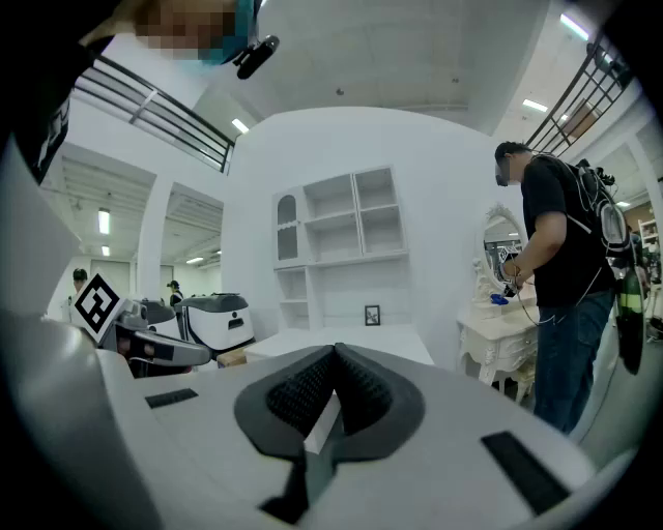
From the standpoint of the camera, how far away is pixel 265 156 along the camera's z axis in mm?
1797

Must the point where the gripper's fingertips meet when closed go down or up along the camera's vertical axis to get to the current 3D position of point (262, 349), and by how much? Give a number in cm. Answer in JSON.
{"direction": "down", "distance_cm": 46.4}

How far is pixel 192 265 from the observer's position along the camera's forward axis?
4.14 metres

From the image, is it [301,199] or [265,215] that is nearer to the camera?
[301,199]

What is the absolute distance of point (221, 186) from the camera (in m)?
1.94

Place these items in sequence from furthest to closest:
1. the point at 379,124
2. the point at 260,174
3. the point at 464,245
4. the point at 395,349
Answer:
the point at 260,174 → the point at 379,124 → the point at 464,245 → the point at 395,349

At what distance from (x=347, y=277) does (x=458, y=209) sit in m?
1.14

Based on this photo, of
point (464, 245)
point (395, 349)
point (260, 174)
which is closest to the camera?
point (395, 349)

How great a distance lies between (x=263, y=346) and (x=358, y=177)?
1428 millimetres

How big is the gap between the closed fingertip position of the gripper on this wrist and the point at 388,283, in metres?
1.20

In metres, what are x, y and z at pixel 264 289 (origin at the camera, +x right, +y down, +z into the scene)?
(-0.760, 0.246, 1.593)

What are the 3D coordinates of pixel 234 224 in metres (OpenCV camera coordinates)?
(-1.347, -0.570, 1.850)

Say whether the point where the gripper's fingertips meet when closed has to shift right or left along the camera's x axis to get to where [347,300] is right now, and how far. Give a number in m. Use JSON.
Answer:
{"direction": "right", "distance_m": 0.112}

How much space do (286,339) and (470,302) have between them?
1.46m

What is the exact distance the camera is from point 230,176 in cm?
203.2

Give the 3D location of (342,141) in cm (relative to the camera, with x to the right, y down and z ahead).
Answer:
(7.9, -138.2, 145.2)

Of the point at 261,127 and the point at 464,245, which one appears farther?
the point at 261,127

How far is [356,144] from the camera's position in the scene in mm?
1400

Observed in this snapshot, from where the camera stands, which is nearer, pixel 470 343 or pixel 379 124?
pixel 470 343

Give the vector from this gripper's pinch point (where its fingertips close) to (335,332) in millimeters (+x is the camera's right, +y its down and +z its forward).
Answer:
(7, 450, 1026)

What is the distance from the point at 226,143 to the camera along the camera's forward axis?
216.4 cm

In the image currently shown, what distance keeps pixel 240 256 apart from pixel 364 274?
149.0 cm

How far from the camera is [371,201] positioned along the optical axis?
1304mm

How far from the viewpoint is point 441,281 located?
3.620 ft

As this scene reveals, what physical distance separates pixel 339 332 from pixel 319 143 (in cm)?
198.4

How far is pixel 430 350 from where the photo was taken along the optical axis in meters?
1.07

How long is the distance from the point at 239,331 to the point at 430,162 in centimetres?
236.3
